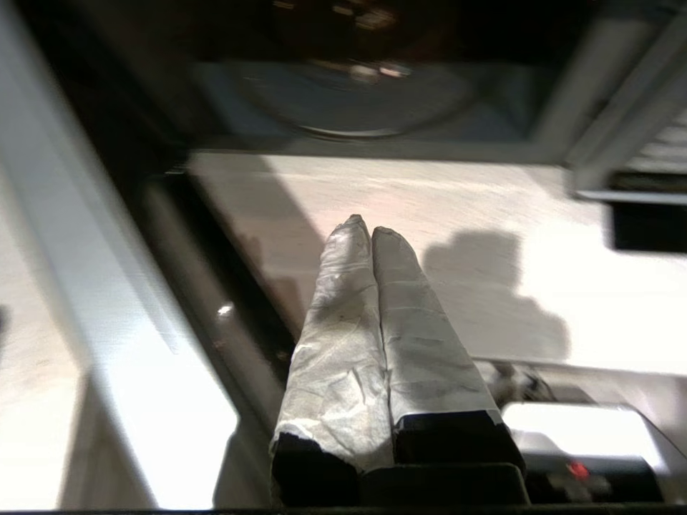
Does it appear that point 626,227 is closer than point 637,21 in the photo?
No

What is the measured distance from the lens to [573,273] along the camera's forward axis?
16.38 inches

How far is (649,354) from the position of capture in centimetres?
39.2

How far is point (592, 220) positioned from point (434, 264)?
0.481 feet

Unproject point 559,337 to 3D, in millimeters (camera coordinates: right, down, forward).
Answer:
(183, 68, 403)

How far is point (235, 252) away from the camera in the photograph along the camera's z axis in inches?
17.79

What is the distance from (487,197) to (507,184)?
2.3 centimetres

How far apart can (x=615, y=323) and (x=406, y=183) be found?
218 millimetres

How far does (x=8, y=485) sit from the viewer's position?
1.355ft

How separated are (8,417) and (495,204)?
1.660ft

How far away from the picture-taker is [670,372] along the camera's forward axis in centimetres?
38.7

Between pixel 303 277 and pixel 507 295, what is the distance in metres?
0.184

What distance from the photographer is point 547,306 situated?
41.0 centimetres

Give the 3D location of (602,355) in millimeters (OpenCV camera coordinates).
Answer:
(216, 82, 396)

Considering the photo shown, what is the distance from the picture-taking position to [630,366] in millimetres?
391

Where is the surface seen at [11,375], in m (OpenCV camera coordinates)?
(-0.328, 0.117, 0.440)

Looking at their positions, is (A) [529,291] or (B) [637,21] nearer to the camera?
(B) [637,21]

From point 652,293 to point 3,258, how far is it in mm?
626

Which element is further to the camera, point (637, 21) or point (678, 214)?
point (678, 214)

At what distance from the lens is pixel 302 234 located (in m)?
0.449

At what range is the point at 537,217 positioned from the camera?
1.417ft
